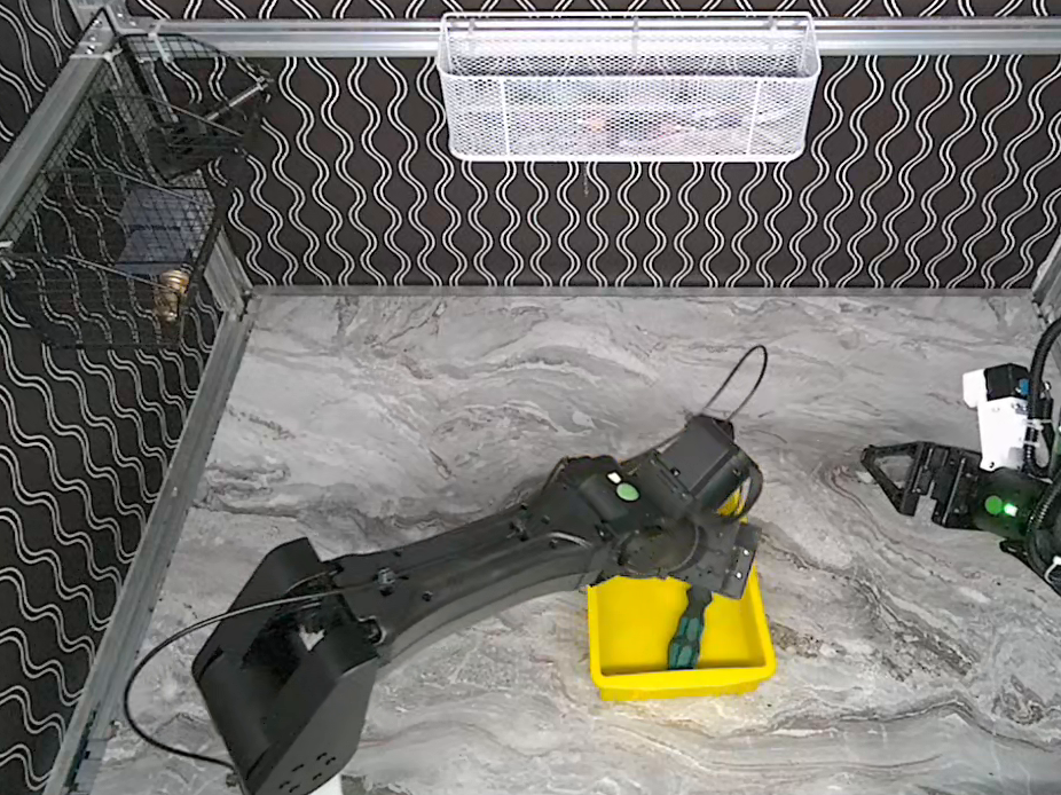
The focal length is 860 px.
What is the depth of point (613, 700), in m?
0.87
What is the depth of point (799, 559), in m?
0.97
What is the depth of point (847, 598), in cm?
94.0
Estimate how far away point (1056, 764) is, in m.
0.84
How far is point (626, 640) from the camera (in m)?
0.91
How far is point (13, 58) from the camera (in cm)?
81.1
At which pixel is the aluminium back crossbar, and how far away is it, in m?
(133, 33), 0.928 m
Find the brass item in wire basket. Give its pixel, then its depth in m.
(171, 282), 0.829 m
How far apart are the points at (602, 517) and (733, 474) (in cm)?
12.8
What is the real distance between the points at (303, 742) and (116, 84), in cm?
77.6
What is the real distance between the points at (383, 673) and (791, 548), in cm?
60.6
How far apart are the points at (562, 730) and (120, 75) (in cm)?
83.3
